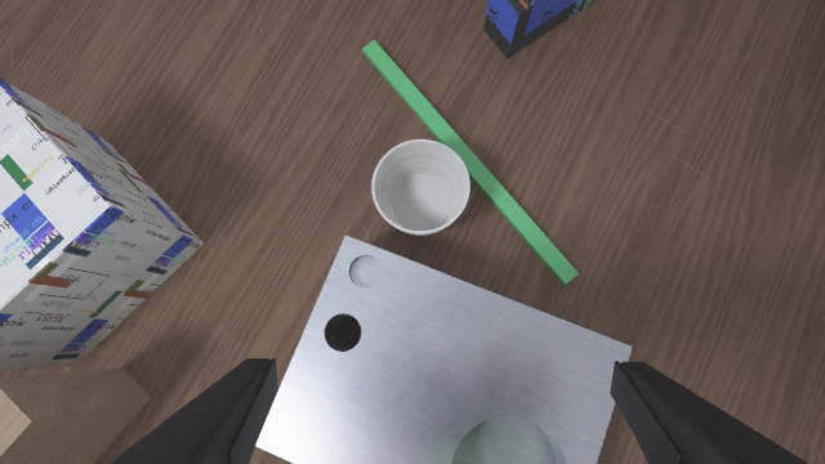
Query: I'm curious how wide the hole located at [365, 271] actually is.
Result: 1.7 cm
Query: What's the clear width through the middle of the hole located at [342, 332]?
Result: 1.9 cm
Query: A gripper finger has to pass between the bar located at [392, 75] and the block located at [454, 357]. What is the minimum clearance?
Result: 2.5 cm
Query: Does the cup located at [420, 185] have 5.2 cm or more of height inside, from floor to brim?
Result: No
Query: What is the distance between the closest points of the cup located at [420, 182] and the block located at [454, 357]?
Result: 1.4 cm
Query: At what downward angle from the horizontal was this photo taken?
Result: 78°
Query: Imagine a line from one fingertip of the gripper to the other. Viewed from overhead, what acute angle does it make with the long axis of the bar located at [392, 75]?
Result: 51°
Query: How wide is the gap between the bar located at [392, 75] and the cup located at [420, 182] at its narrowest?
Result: 1.3 cm
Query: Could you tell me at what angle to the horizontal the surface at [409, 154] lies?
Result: 80°
